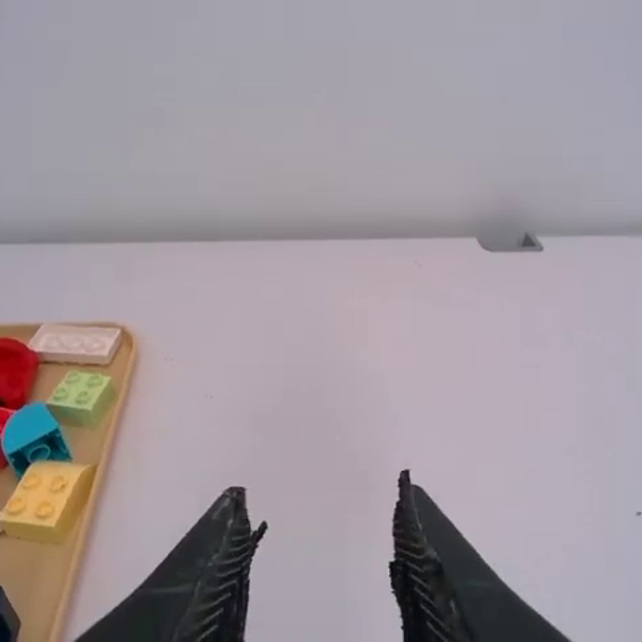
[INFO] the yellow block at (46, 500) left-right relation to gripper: left
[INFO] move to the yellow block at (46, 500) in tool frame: left by 14.9 cm; down by 13.9 cm; forward by 14.3 cm
